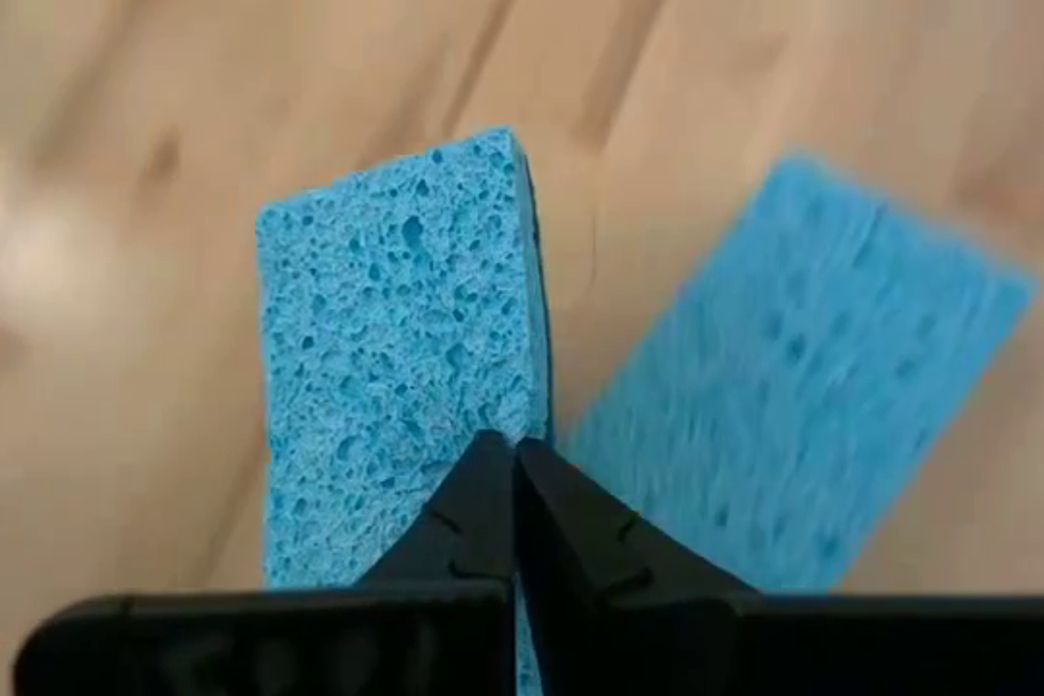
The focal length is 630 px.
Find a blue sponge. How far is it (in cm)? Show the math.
Location: (762, 424)
Opposite edges: (682, 290), (921, 457)
Apparent size = sqrt((921 - 682)^2 + (457 - 290)^2) = 292 px
True size: about 6.4 cm
Depth = focal length * true size / apparent size = 630 * 6.4 / 292 = 13.8 cm
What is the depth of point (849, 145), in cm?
17.4
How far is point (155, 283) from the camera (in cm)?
18.8
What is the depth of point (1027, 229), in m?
0.16
